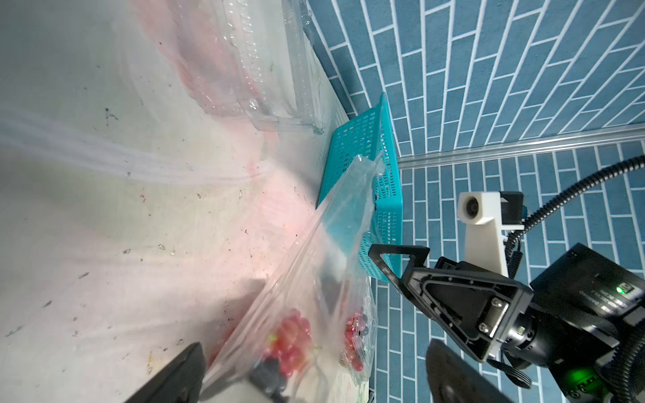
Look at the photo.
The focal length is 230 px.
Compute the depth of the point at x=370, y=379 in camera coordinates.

approx. 0.740 meters

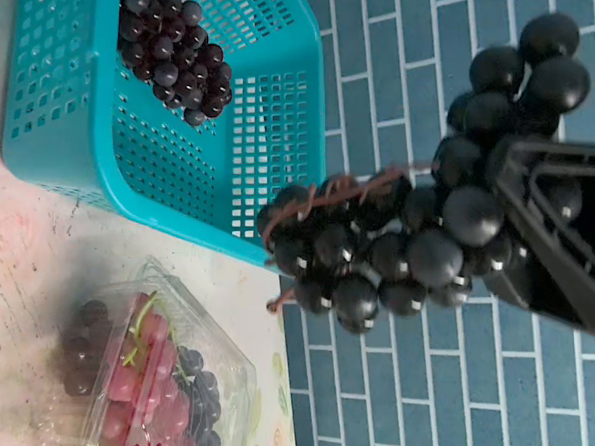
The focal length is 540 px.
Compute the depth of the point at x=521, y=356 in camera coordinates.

approx. 0.695 meters

